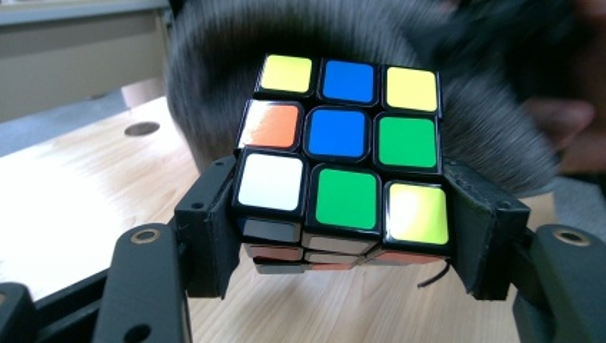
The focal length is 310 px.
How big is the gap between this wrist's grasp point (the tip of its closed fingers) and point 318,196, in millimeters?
31

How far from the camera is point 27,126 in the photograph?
1.466m

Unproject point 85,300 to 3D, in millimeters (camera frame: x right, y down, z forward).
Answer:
(-46, 28, 65)

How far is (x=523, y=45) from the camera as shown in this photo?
13.2 cm

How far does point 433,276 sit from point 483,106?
0.147 metres

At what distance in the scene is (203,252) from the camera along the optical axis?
0.241 ft

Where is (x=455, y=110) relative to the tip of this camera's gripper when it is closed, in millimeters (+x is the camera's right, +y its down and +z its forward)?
(60, -34, 29)

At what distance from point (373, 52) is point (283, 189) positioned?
77 mm

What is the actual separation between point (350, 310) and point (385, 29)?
18.0cm

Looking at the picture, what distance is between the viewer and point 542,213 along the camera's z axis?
0.296m

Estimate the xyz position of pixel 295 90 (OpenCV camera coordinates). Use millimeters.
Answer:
(-2, -25, 96)

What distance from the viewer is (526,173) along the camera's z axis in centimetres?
14.7

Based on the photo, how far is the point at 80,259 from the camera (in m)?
0.253

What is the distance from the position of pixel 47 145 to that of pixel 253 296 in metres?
0.385

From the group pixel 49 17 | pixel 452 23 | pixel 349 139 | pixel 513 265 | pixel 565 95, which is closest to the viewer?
pixel 513 265

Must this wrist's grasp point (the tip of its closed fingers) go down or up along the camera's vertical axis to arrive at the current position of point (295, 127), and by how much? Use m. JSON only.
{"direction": "up", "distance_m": 0.019}

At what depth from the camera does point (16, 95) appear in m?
1.213

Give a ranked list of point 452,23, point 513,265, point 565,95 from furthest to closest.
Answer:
point 565,95 > point 452,23 > point 513,265

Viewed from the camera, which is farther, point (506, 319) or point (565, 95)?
point (506, 319)

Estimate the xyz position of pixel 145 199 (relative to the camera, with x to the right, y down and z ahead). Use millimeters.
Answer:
(-161, 30, 318)

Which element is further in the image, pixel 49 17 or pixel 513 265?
pixel 49 17

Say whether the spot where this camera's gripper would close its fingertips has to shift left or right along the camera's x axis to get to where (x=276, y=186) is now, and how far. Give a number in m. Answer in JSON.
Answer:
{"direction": "left", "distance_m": 0.017}

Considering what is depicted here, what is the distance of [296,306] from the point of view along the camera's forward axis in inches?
8.60

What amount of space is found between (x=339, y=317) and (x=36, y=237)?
0.271 metres

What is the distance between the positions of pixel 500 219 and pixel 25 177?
1.504ft

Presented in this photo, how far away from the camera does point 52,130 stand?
5.159 ft

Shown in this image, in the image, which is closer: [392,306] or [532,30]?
[532,30]
